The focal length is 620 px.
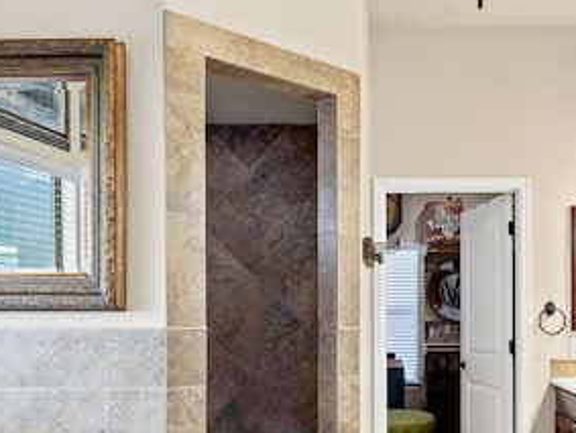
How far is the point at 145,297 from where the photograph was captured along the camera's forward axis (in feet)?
7.95

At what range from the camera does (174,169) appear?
8.19ft

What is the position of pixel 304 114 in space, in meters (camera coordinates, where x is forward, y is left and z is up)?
(3.78, -0.12, 0.57)

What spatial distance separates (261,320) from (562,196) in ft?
6.54

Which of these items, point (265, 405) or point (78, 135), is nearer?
point (78, 135)

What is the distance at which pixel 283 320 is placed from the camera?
3.83 m

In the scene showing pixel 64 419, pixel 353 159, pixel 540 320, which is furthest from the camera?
pixel 540 320

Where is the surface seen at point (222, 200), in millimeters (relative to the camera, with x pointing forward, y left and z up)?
(4008, 366, 79)

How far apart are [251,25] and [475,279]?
2282mm

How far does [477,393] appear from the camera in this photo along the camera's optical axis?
3.95 meters

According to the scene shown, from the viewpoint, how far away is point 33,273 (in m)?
2.49

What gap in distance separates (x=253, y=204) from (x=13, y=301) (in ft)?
5.70

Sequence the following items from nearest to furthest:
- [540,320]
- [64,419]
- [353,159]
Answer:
[64,419], [353,159], [540,320]

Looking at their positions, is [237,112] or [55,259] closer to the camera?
[55,259]

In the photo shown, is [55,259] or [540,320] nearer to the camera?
[55,259]

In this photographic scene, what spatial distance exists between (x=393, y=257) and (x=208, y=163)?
2.92 meters

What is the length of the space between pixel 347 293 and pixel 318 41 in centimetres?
113

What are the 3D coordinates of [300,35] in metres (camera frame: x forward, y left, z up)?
(2.89, -0.08, 0.77)

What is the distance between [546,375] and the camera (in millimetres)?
3442

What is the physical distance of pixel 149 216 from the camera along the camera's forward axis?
2.47 meters

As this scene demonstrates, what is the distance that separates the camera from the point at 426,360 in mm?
6104

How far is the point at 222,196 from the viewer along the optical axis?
4.01 m

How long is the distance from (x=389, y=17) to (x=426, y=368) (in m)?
3.57
